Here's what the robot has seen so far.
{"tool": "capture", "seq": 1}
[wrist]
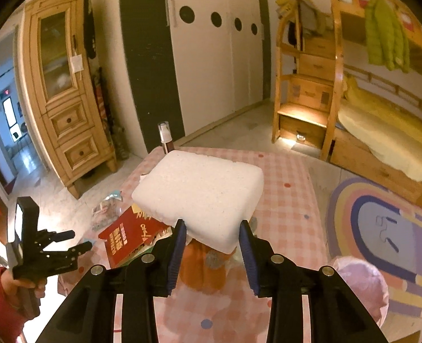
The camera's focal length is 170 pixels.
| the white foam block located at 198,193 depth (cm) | 13 |
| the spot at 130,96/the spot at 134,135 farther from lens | spot at 134,135 |
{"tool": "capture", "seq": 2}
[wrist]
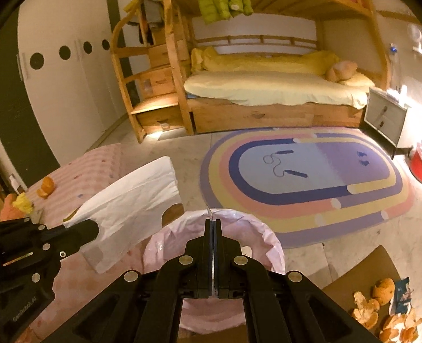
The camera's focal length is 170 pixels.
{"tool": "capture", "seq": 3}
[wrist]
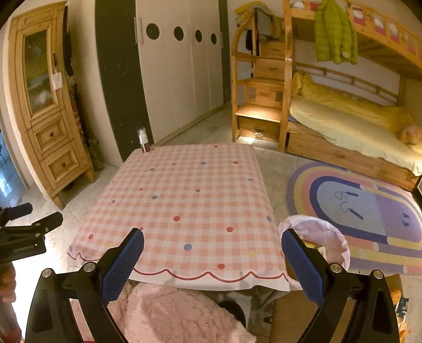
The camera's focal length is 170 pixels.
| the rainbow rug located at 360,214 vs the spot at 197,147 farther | rainbow rug located at 360,214 |
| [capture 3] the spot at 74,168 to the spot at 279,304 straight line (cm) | 144 |
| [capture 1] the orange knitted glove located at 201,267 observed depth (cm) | 17 |
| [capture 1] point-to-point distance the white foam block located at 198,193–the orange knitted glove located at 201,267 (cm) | 10 |
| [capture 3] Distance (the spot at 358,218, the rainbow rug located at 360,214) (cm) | 5 |
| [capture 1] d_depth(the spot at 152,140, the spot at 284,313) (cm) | 118 |
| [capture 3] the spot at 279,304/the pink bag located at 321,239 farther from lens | pink bag located at 321,239 |
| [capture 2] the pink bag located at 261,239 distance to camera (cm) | 33 |
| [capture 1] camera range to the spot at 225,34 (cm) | 133 |
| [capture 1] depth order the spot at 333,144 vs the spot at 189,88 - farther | spot at 189,88 |
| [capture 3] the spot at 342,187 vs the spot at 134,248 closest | spot at 134,248 |
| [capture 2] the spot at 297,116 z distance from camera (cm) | 116 |
